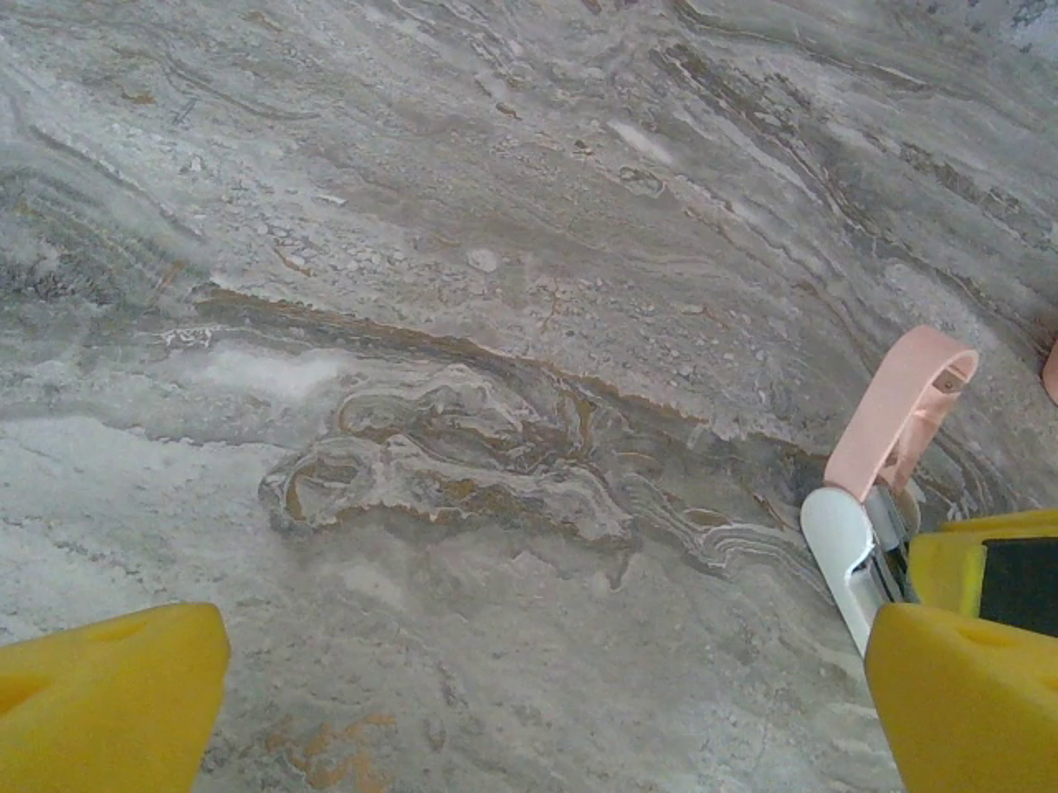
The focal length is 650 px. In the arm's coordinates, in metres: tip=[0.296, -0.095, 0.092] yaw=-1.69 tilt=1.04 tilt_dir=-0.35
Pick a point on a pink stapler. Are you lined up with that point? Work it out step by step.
Pink stapler: pixel (862, 519)
Going straight down, the gripper lands at: (429, 702)
Offset right in the picture ≈ 0.125 m
Offset up in the picture ≈ 0.055 m
Picture right, in the arm's axes = (cos(yaw), sin(yaw)) = (cos(-1.69), sin(-1.69)) = (-0.119, -0.993)
Picture up, in the arm's axes = (-sin(yaw), cos(yaw)) = (0.993, -0.119)
Move = offset right × picture right + offset up × picture up = 0.125 × (-0.119, -0.993) + 0.055 × (0.993, -0.119) = (0.040, -0.131) m
Goal = tip + move = (0.296, -0.095) + (0.040, -0.131) = (0.336, -0.226) m
Length of the move = √(0.040² + (-0.131)²) = 0.137 m
Lined up (within 0.02 m)? 0.137 ≥ 0.02, so no
